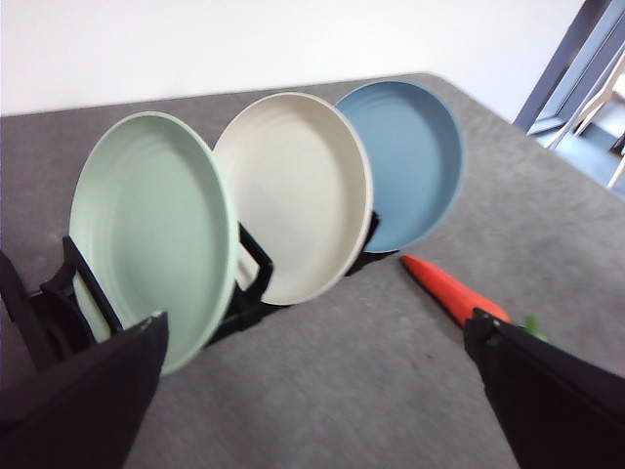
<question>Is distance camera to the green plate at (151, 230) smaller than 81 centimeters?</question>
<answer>yes</answer>
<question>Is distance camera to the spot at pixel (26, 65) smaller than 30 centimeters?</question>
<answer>no</answer>
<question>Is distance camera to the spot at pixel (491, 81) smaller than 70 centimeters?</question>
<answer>no</answer>
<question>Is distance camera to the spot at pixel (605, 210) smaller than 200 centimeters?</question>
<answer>yes</answer>
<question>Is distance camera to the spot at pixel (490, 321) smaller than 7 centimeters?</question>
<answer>no</answer>
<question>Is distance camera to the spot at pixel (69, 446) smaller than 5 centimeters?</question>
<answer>no</answer>
